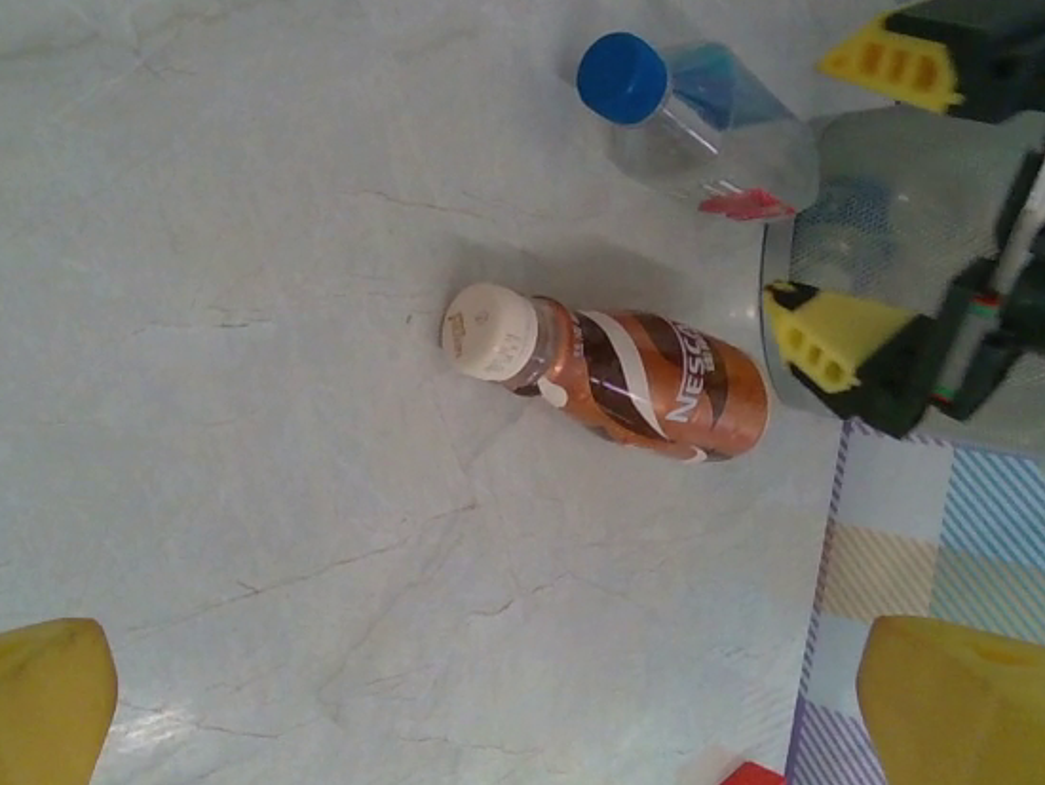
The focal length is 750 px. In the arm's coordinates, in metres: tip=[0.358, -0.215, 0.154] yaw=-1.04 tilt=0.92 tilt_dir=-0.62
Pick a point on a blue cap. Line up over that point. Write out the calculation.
Blue cap: at (624, 71)
Where the gripper would land: (56, 483)
Gap right in the picture: about 0.188 m
Gap up in the picture: about 0.124 m
Picture right, in the arm's axes = (cos(yaw), sin(yaw)) = (cos(-1.04), sin(-1.04)) = (0.506, -0.862)
Picture up, in the arm's axes = (-sin(yaw), cos(yaw)) = (0.862, 0.506)
Move = gap right * picture right + gap up * picture up = 0.188 * (0.506, -0.862) + 0.124 * (0.862, 0.506) = (0.202, -0.099) m
Goal = tip + move = (0.358, -0.215) + (0.202, -0.099) = (0.560, -0.314) m
Distance to move = sqrt(0.202^2 + (-0.099)^2) = 0.225 m
Already lined up (within 0.02 m)? 0.225 >= 0.02, so no
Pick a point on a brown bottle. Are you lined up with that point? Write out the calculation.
Brown bottle: at (648, 382)
Where the gripper would land: (56, 483)
Gap right in the picture: about 0.188 m
Gap up in the picture: about 0.008 m
Picture right, in the arm's axes = (cos(yaw), sin(yaw)) = (cos(-1.04), sin(-1.04)) = (0.506, -0.862)
Picture up, in the arm's axes = (-sin(yaw), cos(yaw)) = (0.862, 0.506)
Move = gap right * picture right + gap up * picture up = 0.188 * (0.506, -0.862) + 0.008 * (0.862, 0.506) = (0.102, -0.158) m
Goal = tip + move = (0.358, -0.215) + (0.102, -0.158) = (0.460, -0.373) m
Distance to move = sqrt(0.102^2 + (-0.158)^2) = 0.188 m
Lined up (within 0.02 m)? 0.188 >= 0.02, so no
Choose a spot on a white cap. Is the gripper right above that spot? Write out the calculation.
White cap: at (487, 335)
Where the gripper would land: (56, 483)
Gap right in the picture: about 0.125 m
Gap up in the picture: about 0.029 m
Picture right, in the arm's axes = (cos(yaw), sin(yaw)) = (cos(-1.04), sin(-1.04)) = (0.506, -0.862)
Picture up, in the arm's axes = (-sin(yaw), cos(yaw)) = (0.862, 0.506)
Move = gap right * picture right + gap up * picture up = 0.125 * (0.506, -0.862) + 0.029 * (0.862, 0.506) = (0.088, -0.093) m
Goal = tip + move = (0.358, -0.215) + (0.088, -0.093) = (0.446, -0.308) m
Distance to move = sqrt(0.088^2 + (-0.093)^2) = 0.128 m
Lined up (within 0.02 m)? 0.128 >= 0.02, so no
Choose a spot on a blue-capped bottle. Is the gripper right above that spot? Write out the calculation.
Blue-capped bottle: at (703, 132)
Where the gripper would land: (56, 483)
Gap right in the picture: about 0.229 m
Gap up in the picture: about 0.106 m
Picture right, in the arm's axes = (cos(yaw), sin(yaw)) = (cos(-1.04), sin(-1.04)) = (0.506, -0.862)
Picture up, in the arm's axes = (-sin(yaw), cos(yaw)) = (0.862, 0.506)
Move = gap right * picture right + gap up * picture up = 0.229 * (0.506, -0.862) + 0.106 * (0.862, 0.506) = (0.207, -0.144) m
Goal = tip + move = (0.358, -0.215) + (0.207, -0.144) = (0.565, -0.359) m
Distance to move = sqrt(0.207^2 + (-0.144)^2) = 0.252 m
Lined up (within 0.02 m)? 0.252 >= 0.02, so no
